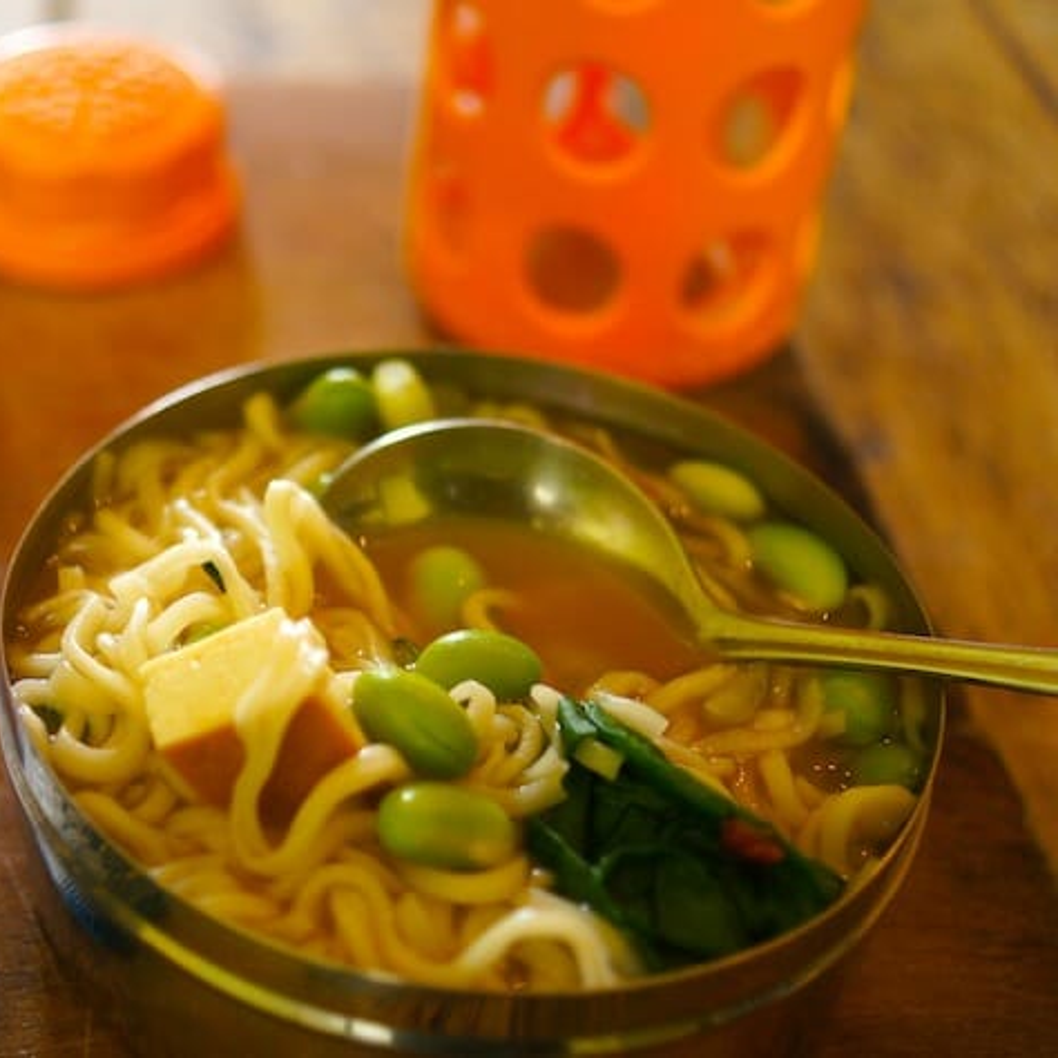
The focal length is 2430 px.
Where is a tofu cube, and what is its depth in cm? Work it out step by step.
Location: (213, 710)
Edges: (141, 675), (358, 748)
Apparent size = √((358 - 141)² + (748 - 675)²) = 229 px
True size ≈ 2.8 cm
Depth = focal length · true size / apparent size = 2430 · 2.8 / 229 = 29.7 cm
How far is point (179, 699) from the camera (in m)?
0.301
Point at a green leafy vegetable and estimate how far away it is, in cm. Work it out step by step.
Location: (670, 853)
Edges: (568, 789), (791, 927)
Apparent size = √((791 - 568)² + (927 - 789)²) = 262 px
True size ≈ 3.2 cm
Depth = focal length · true size / apparent size = 2430 · 3.2 / 262 = 29.7 cm
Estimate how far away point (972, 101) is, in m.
0.565
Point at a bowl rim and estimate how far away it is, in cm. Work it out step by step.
Location: (405, 996)
Edges: (10, 768), (940, 742)
Apparent size = √((940 - 10)² + (768 - 742)²) = 930 px
True size ≈ 11.2 cm
Depth = focal length · true size / apparent size = 2430 · 11.2 / 930 = 29.3 cm
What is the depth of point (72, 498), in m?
0.355
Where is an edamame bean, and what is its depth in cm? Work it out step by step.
Location: (445, 826)
Edges: (378, 815), (516, 840)
Apparent size = √((516 - 378)² + (840 - 815)²) = 140 px
True size ≈ 1.7 cm
Depth = focal length · true size / apparent size = 2430 · 1.7 / 140 = 29.5 cm
